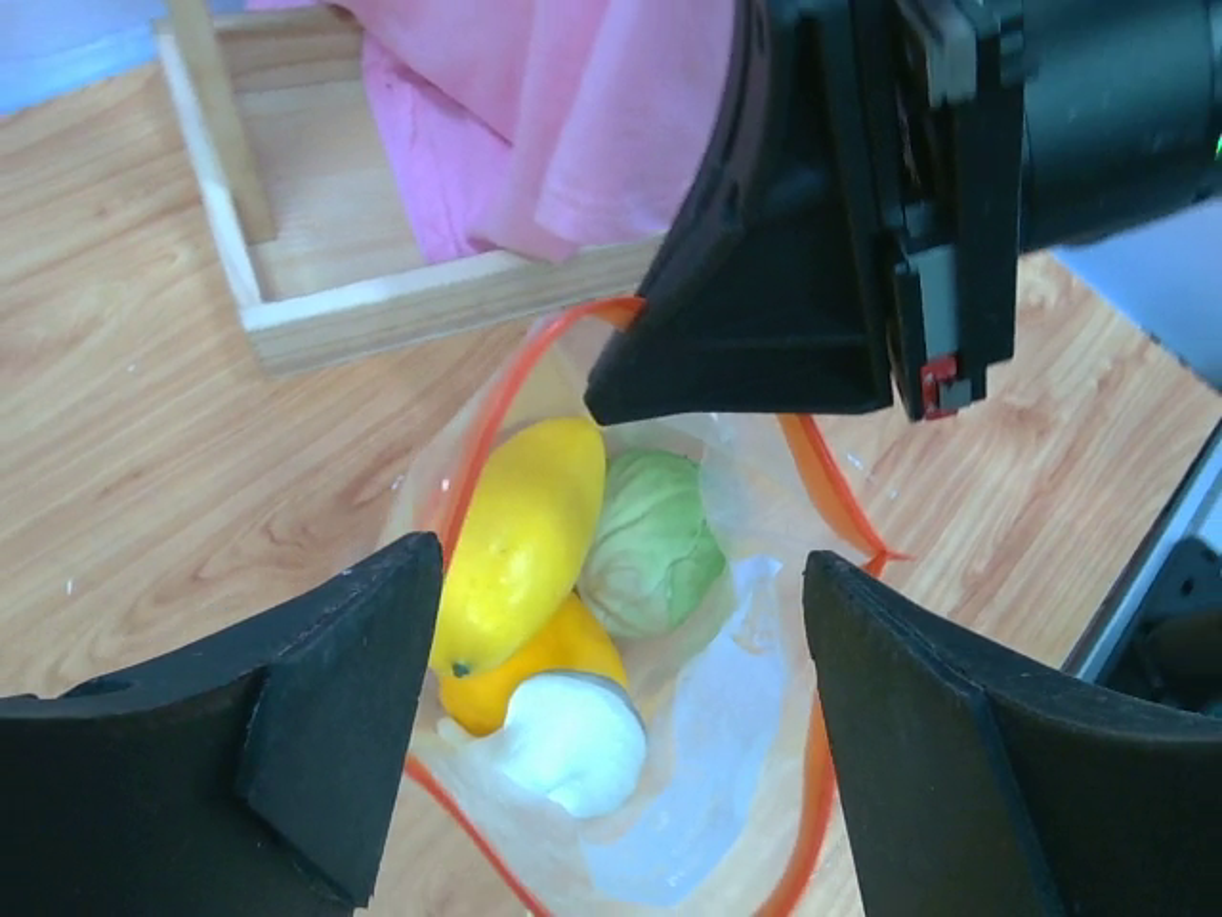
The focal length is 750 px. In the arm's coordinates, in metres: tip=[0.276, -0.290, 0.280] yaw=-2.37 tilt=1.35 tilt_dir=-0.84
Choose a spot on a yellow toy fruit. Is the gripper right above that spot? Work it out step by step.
Yellow toy fruit: at (575, 644)
Spot straight below the gripper: (551, 687)
Offset right in the picture ≈ 0.010 m
Offset up in the picture ≈ 0.021 m
Picture right, in the arm's axes = (cos(yaw), sin(yaw)) = (cos(-2.37), sin(-2.37)) = (-0.717, -0.697)
Picture up, in the arm's axes = (-sin(yaw), cos(yaw)) = (0.697, -0.717)
Move = offset right * picture right + offset up * picture up = 0.010 * (-0.717, -0.697) + 0.021 * (0.697, -0.717) = (0.007, -0.022) m
Target = tip + move = (0.276, -0.290) + (0.007, -0.022) = (0.283, -0.312) m
Length of the move = sqrt(0.007^2 + (-0.022)^2) = 0.023 m
Lined up (within 0.02 m)? 0.023 >= 0.02, so no
